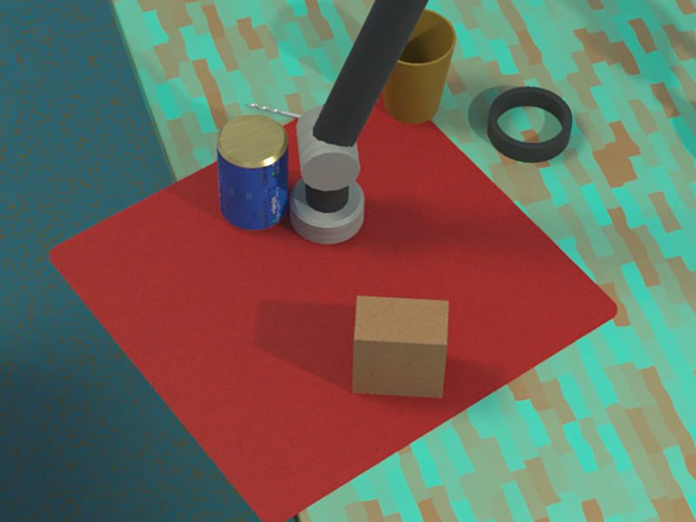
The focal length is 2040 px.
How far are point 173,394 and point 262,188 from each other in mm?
238

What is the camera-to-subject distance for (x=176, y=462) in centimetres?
287.9

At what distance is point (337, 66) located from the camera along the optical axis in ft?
7.609

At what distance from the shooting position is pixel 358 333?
1.973 m

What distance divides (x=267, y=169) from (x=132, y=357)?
236mm

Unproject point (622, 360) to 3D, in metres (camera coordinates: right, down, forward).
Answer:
(0.279, 0.101, 2.072)

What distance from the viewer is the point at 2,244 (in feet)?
10.229

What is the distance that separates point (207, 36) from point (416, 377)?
551mm

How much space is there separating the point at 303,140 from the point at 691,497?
0.527 metres

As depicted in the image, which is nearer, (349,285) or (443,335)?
(443,335)

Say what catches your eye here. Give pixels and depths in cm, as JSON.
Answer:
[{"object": "cup", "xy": [421, 70], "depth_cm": 218.2}]

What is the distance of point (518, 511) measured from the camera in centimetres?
195.9

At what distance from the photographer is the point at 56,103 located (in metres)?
3.299

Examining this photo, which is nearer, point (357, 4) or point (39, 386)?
point (357, 4)

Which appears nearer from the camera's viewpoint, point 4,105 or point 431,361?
point 431,361

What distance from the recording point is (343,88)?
2007 mm

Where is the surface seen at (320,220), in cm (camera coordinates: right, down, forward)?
(-2.9, -4.2, 213.3)

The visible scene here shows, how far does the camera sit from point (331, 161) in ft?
6.758
